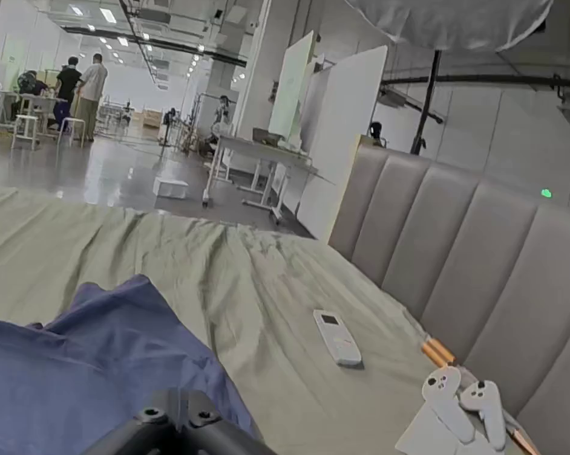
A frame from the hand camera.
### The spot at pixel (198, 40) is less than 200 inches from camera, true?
no

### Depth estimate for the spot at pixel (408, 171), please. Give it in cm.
Roughly 86.8 centimeters from the viewpoint.

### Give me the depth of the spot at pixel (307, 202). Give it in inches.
The spot at pixel (307, 202) sits about 136.4 inches away.

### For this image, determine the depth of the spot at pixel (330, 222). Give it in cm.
115.7 centimeters.

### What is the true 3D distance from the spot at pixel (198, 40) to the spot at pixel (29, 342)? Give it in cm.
Approximately 796.9 centimeters.

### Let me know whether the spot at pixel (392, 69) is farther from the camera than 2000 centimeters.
no

